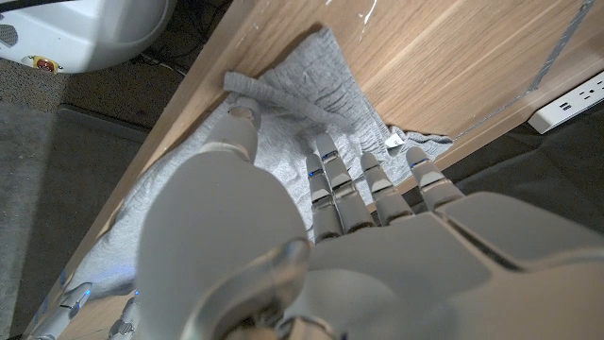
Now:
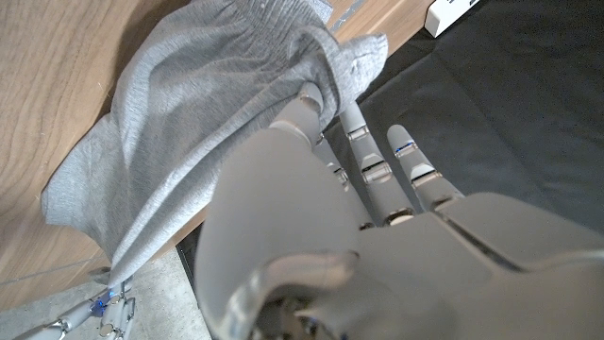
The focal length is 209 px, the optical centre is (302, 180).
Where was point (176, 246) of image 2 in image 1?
hidden
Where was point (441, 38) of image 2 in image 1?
[549, 134]
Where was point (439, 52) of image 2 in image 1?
[547, 149]
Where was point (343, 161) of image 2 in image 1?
hidden
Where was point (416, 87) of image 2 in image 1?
[518, 181]
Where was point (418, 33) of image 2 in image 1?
[520, 127]
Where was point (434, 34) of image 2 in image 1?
[541, 130]
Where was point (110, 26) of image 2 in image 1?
hidden
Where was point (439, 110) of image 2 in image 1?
[549, 209]
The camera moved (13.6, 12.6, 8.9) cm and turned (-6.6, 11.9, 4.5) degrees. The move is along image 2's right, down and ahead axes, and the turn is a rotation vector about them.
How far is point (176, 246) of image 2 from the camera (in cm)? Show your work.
Same point in image 1: hidden, so can't triangulate
Estimated depth: about 103.4 cm
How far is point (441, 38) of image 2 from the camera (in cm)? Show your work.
Same point in image 1: (549, 134)
Lens distortion: small, but non-square pixels can throw off triangulation
Estimated depth: about 56.7 cm
